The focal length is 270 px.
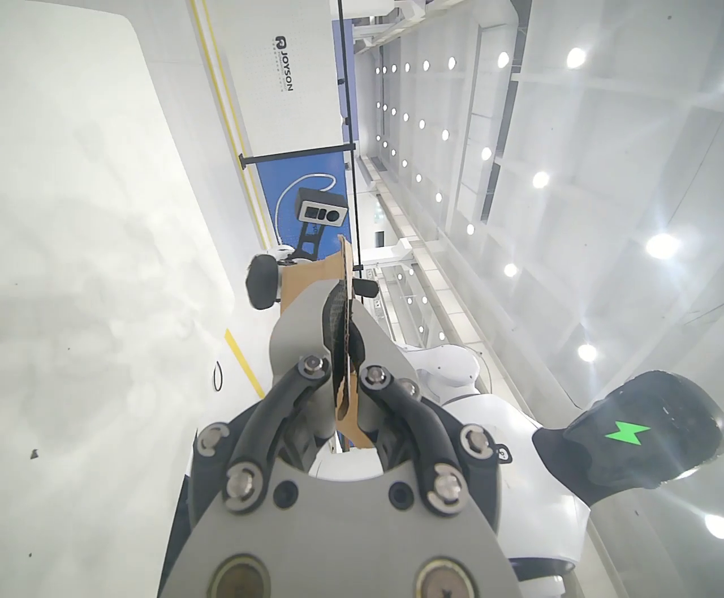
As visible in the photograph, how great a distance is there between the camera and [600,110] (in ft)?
9.514

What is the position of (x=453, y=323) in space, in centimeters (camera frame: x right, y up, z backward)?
(226.2, -40.5, -564.1)

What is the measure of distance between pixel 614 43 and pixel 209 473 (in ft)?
16.101

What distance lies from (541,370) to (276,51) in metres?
5.327

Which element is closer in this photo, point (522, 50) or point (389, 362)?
point (389, 362)

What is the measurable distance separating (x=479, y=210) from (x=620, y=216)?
2.372 m

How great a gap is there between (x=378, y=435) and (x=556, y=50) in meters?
5.357

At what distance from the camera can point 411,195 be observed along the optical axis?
24.011ft

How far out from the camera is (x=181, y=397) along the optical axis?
46.0cm

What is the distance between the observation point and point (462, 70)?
4870 mm

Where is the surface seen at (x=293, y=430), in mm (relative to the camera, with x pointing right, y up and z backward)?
(-15, -37, -78)

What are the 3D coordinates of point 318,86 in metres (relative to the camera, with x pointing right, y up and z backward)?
(-0.243, 1.959, -2.359)

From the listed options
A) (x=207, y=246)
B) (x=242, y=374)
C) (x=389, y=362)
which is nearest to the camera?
(x=389, y=362)

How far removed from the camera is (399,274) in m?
6.900

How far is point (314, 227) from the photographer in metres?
0.411

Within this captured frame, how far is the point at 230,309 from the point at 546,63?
523.0cm

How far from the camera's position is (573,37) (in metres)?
2.947

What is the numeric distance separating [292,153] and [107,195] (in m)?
2.751

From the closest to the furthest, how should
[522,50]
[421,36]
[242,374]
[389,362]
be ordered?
1. [389,362]
2. [242,374]
3. [522,50]
4. [421,36]

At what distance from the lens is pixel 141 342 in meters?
0.376

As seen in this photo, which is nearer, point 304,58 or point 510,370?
point 304,58

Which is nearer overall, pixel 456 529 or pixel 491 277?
pixel 456 529

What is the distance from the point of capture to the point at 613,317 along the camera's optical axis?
3193mm
